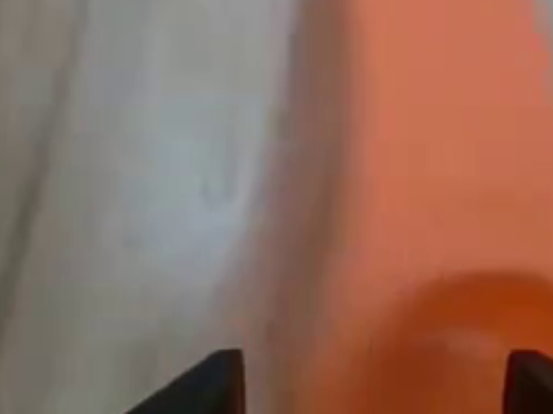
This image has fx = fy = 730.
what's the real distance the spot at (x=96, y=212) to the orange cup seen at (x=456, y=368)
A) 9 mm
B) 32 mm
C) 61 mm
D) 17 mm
C)
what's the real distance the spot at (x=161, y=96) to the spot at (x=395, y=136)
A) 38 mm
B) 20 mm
A)
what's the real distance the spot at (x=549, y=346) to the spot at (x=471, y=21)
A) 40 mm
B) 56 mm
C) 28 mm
B)
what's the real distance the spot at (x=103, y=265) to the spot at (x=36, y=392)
22 mm
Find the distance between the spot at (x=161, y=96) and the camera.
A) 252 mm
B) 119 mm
B)
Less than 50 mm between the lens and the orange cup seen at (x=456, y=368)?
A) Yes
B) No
B)
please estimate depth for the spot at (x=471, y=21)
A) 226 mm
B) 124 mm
B)
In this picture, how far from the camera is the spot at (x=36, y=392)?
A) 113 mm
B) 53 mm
A)
